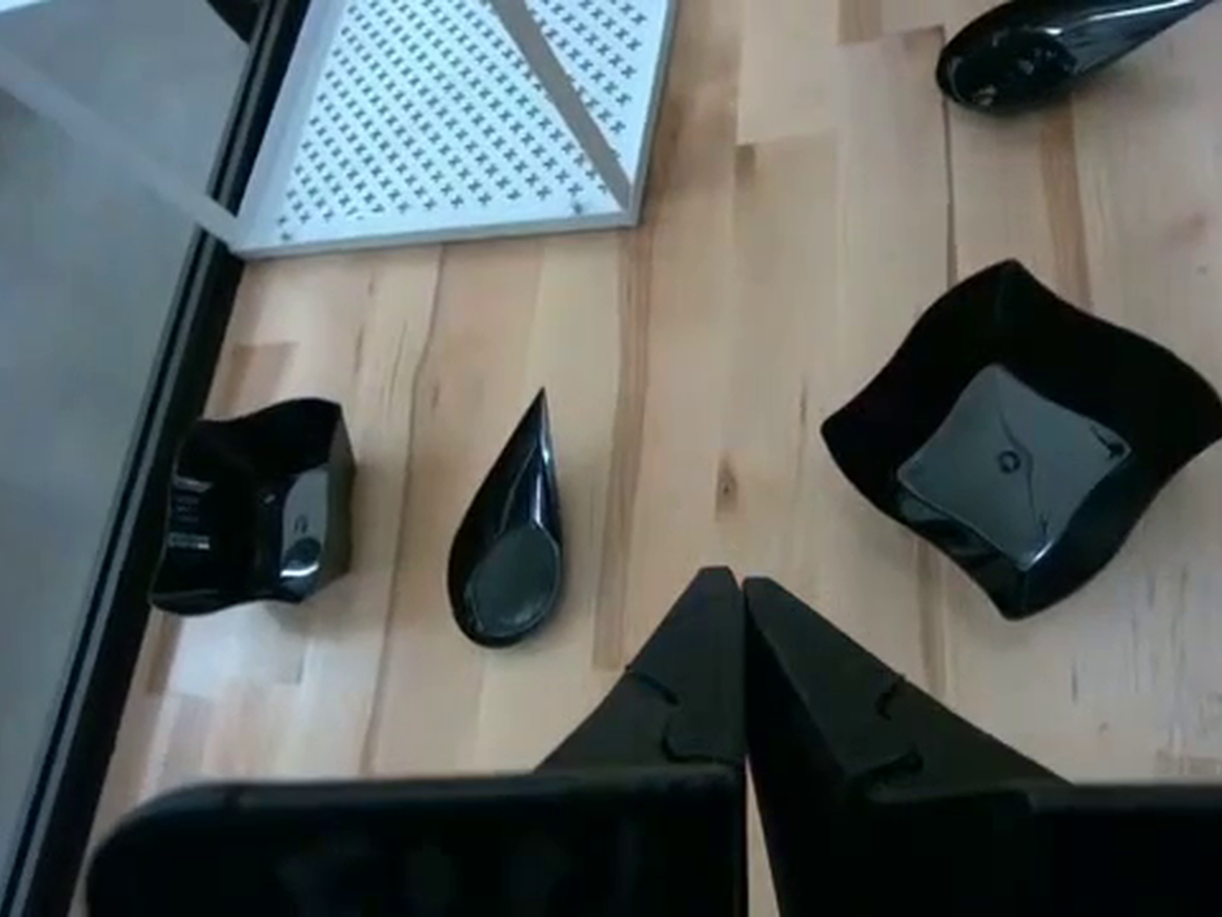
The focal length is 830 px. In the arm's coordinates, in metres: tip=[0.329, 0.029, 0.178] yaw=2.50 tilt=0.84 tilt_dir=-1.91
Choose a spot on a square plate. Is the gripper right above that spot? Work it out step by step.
Square plate: pixel (1024, 472)
Where the gripper would land: (888, 753)
Offset right in the picture ≈ 0.054 m
Offset up in the picture ≈ 0.083 m
Picture right, in the arm's axes = (cos(yaw), sin(yaw)) = (cos(2.50), sin(2.50)) = (-0.801, 0.598)
Picture up, in the arm's axes = (-sin(yaw), cos(yaw)) = (-0.598, -0.801)
Move = offset right × picture right + offset up × picture up = 0.054 × (-0.801, 0.598) + 0.083 × (-0.598, -0.801) = (-0.093, -0.034) m
Goal = tip + move = (0.329, 0.029) + (-0.093, -0.034) = (0.236, -0.005) m
Length of the move = √((-0.093)² + (-0.034)²) = 0.099 m
Lined up (within 0.02 m)? 0.099 ≥ 0.02, so no
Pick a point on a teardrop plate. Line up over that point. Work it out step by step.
Teardrop plate: pixel (510, 520)
Where the gripper would land: (888, 753)
Offset right in the picture ≈ -0.129 m
Offset up in the picture ≈ 0.088 m
Picture right, in the arm's axes = (cos(yaw), sin(yaw)) = (cos(2.50), sin(2.50)) = (-0.801, 0.598)
Picture up, in the arm's axes = (-sin(yaw), cos(yaw)) = (-0.598, -0.801)
Move = offset right × picture right + offset up × picture up = -0.129 × (-0.801, 0.598) + 0.088 × (-0.598, -0.801) = (0.051, -0.148) m
Goal = tip + move = (0.329, 0.029) + (0.051, -0.148) = (0.380, -0.119) m
Length of the move = √(0.051² + (-0.148)²) = 0.157 m
Lined up already (within 0.02 m)? 0.157 ≥ 0.02, so no
